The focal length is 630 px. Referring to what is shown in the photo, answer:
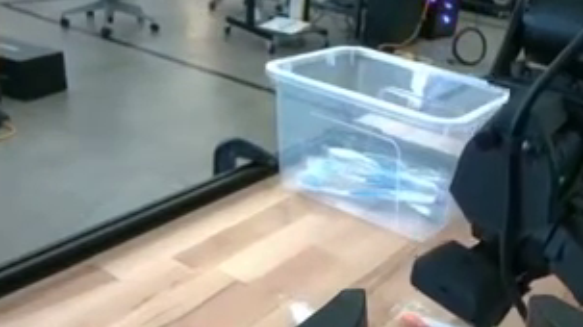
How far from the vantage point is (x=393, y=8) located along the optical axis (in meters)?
4.522

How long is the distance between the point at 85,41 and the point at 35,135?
151.6cm

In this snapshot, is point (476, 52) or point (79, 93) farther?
point (476, 52)

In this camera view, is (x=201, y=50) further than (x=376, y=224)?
Yes

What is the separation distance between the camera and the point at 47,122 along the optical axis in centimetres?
309.6

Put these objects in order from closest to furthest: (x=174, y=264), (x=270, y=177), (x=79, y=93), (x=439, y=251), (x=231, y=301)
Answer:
1. (x=439, y=251)
2. (x=231, y=301)
3. (x=174, y=264)
4. (x=270, y=177)
5. (x=79, y=93)

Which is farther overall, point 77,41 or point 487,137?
point 77,41

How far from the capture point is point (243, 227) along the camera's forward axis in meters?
0.680

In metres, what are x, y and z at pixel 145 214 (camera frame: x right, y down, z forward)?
(-0.148, 0.054, 0.675)

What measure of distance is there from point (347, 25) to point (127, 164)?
8.299ft

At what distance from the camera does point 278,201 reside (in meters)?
0.740

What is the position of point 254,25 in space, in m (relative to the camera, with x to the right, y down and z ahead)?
(-0.231, -0.948, 4.500)

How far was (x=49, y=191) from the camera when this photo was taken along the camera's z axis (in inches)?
98.18

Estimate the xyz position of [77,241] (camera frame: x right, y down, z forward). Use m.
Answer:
(-0.197, 0.075, 0.619)

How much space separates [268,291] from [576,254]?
28.6cm

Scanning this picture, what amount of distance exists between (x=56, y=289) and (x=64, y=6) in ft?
15.583

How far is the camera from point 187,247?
0.643 metres

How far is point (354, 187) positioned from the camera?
2.356 feet

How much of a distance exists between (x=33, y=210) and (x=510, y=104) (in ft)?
7.452

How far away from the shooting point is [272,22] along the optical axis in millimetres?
4570

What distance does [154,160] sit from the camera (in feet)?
9.051

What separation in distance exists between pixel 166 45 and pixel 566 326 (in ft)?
14.513

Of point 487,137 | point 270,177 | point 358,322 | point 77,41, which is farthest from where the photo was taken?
point 77,41
